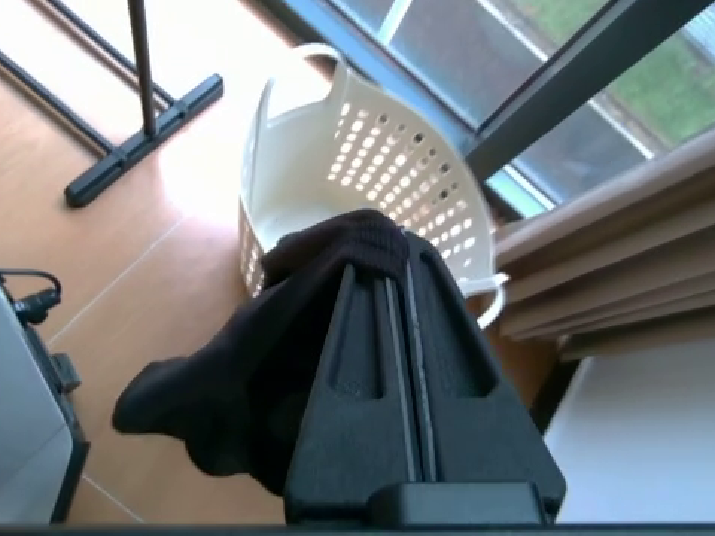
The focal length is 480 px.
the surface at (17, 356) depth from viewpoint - 0.57 m
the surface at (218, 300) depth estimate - 0.93 m
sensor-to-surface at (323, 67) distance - 1.18 m
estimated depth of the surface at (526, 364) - 1.12 m
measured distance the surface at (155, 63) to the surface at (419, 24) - 0.59 m
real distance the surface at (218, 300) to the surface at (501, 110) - 0.75 m
